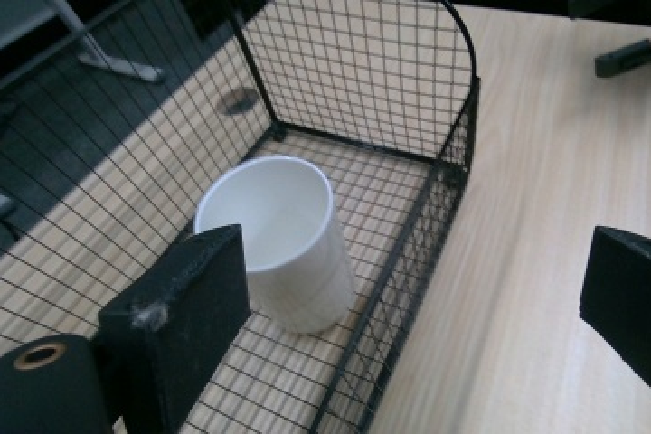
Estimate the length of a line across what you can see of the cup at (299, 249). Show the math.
True span ≈ 11.9 cm
Edge pixels: (231, 170), (350, 308)
Span in the image = √((350 − 231)² + (308 − 170)²) = 182 px
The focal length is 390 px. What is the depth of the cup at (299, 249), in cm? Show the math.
Distance = focal length × true span ÷ span in the image = 390 × 11.9 ÷ 182 = 25.5 cm
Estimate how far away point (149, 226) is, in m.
0.345
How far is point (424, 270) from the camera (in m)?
0.294
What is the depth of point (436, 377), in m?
0.250
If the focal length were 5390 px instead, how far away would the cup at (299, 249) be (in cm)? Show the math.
Distance = focal length × true span ÷ span in the image = 5390 × 11.9 ÷ 182 = 352.4 cm
